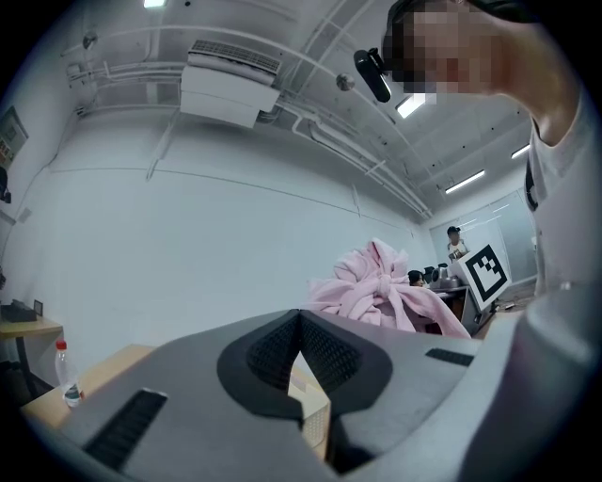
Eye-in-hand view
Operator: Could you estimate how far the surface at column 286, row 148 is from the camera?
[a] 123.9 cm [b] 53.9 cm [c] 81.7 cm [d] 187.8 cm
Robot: d
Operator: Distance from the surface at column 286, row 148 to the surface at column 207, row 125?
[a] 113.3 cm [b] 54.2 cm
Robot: a
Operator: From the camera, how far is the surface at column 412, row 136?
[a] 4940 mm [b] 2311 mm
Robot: b
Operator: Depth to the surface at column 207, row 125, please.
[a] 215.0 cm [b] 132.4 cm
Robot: b
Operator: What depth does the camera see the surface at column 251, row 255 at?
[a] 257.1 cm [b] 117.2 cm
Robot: b
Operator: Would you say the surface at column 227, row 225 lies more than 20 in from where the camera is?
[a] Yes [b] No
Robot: a
